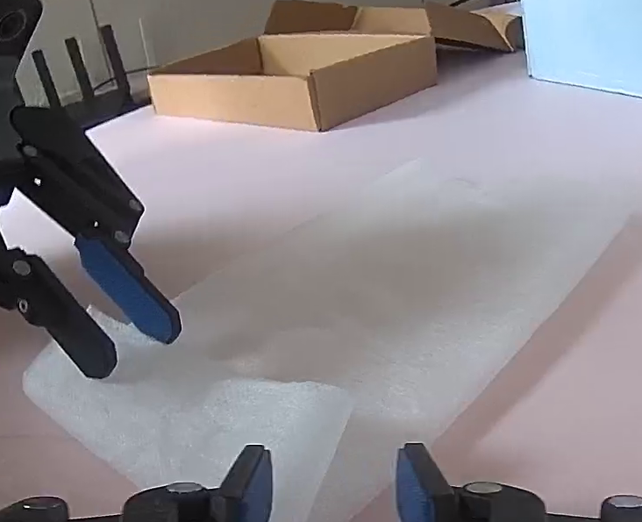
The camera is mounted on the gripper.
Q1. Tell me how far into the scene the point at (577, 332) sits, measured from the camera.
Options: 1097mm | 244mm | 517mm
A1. 244mm

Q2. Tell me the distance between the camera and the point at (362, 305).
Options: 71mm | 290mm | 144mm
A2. 290mm

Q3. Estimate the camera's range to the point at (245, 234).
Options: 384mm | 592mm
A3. 384mm

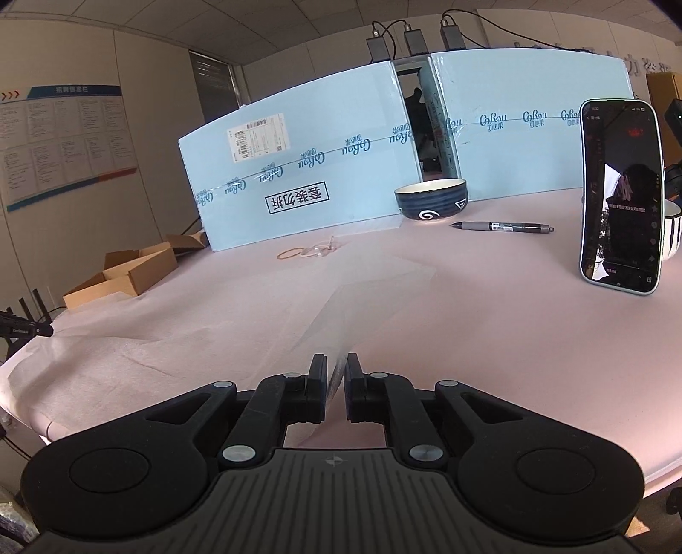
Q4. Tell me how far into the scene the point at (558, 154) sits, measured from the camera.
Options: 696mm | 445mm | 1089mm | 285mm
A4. 445mm

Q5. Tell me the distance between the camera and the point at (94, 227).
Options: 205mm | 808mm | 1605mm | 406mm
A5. 1605mm

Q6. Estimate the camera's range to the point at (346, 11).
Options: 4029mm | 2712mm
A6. 2712mm

